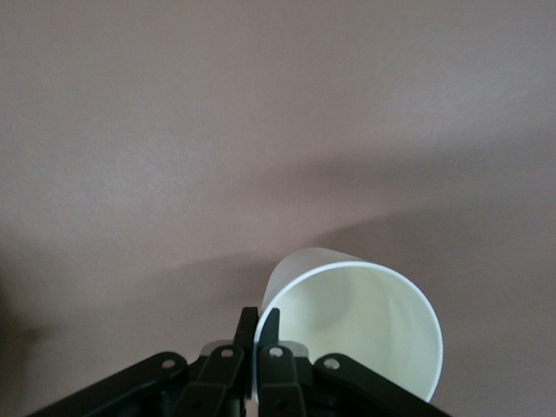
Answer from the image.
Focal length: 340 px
Compared with point x=432, y=352, is point x=503, y=245 farther from the camera?
=> yep
Compared with point x=234, y=160, is point x=387, y=341 farther from the camera?
=> nope
Compared with point x=446, y=392, is point x=86, y=77 farther from the camera?
=> nope
